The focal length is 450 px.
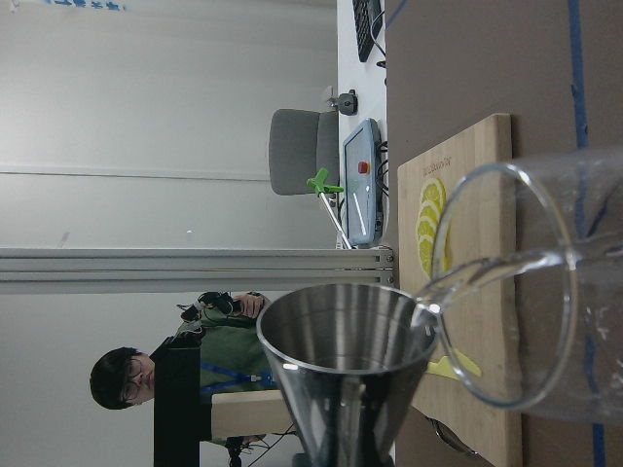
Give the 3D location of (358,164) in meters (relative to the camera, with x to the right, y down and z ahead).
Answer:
(0.110, -0.168, 1.069)

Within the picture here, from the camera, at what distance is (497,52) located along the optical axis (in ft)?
1.453

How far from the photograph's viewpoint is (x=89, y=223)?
241.9cm

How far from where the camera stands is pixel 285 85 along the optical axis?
2.693m

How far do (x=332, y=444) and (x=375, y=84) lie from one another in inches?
41.32

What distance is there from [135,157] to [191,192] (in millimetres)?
352

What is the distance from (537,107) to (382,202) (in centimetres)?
63.9

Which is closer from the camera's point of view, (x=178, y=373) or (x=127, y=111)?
(x=178, y=373)

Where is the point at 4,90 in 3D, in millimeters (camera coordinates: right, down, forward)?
(-1633, -771, 2388)

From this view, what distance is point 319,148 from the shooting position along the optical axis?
2283mm

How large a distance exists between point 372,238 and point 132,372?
0.992 metres

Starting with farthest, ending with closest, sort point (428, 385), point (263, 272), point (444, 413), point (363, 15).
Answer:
point (363, 15) → point (263, 272) → point (428, 385) → point (444, 413)

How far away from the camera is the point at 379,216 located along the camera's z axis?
1025mm

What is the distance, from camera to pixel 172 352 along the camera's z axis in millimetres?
1215

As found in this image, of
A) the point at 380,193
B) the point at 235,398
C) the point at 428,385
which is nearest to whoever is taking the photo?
the point at 428,385

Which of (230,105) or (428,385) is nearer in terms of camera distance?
(428,385)

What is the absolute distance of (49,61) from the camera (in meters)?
2.443

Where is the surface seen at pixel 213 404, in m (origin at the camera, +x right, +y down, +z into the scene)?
(-0.267, 0.458, 1.232)

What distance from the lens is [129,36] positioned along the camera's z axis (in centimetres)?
253.6

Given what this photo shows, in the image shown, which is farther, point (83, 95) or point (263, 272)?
point (83, 95)

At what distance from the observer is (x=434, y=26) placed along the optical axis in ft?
1.890

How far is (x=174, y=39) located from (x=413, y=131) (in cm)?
236.6

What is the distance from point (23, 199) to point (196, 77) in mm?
1135
